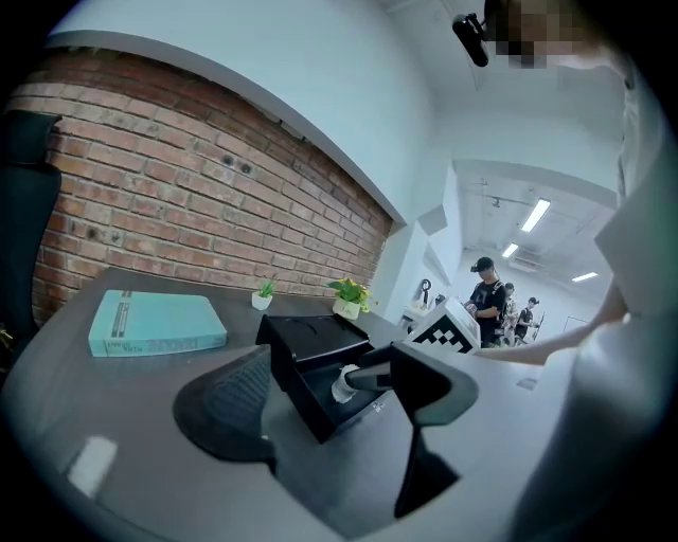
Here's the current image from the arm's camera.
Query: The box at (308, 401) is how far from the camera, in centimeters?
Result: Estimated at 18.7cm.
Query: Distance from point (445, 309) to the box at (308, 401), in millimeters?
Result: Somewhere around 218mm.
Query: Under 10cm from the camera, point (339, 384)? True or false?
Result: False
